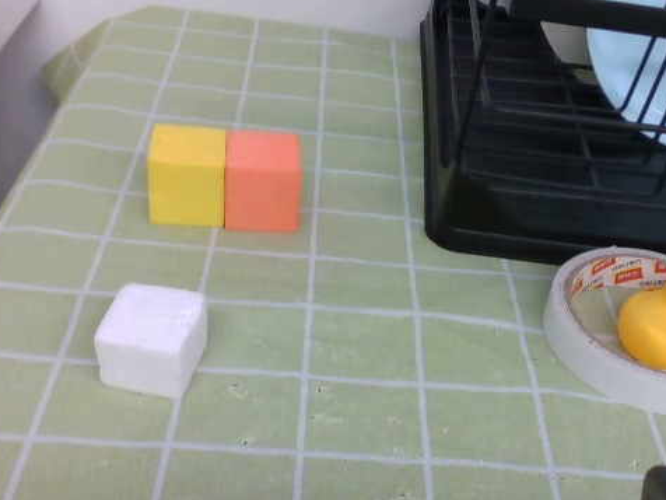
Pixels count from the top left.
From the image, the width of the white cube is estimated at 43 mm.
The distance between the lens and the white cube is 334 mm.
